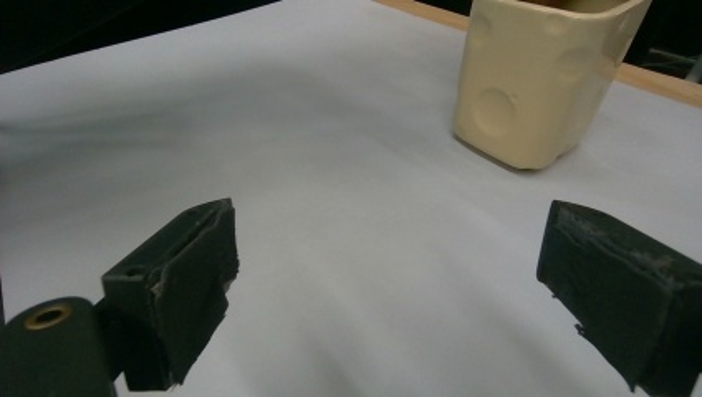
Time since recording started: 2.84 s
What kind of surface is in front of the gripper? A flat white surface
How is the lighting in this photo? Rather dim, with soft shadows
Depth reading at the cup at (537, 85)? Roughly 8.3 inches.
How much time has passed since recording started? 2.84 s
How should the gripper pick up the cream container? Grip its sides gently and keep it upright
